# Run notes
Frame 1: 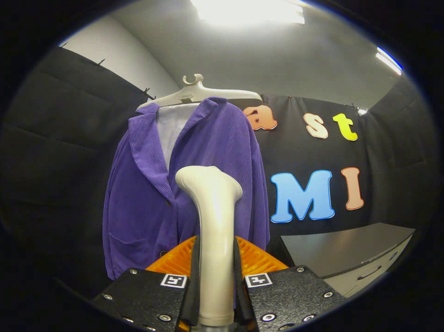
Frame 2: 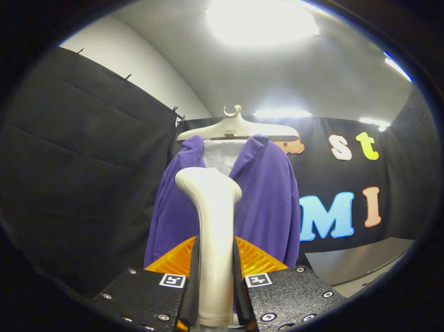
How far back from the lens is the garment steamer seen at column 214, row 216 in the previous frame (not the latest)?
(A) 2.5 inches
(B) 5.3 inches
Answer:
B
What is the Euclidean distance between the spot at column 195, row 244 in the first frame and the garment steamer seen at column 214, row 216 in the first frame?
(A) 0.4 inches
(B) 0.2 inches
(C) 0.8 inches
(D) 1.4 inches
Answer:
D
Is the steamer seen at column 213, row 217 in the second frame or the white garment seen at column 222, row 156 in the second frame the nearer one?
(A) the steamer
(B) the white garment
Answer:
A
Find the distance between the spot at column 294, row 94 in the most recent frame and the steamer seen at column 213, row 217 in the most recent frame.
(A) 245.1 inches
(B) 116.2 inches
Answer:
B
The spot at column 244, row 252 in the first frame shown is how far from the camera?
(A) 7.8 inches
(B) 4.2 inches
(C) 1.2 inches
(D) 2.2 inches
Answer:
B
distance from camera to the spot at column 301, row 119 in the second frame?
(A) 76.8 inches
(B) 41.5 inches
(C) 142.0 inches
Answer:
B
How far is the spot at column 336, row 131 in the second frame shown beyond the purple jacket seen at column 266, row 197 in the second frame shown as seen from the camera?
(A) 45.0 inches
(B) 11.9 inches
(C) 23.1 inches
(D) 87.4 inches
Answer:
C
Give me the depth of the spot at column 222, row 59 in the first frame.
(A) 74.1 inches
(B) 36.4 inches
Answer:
A
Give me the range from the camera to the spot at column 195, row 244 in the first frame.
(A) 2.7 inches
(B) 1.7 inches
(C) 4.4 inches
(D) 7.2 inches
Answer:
C
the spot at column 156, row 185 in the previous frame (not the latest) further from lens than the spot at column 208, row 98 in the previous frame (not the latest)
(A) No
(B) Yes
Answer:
A
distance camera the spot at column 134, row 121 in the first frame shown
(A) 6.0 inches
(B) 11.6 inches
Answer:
B
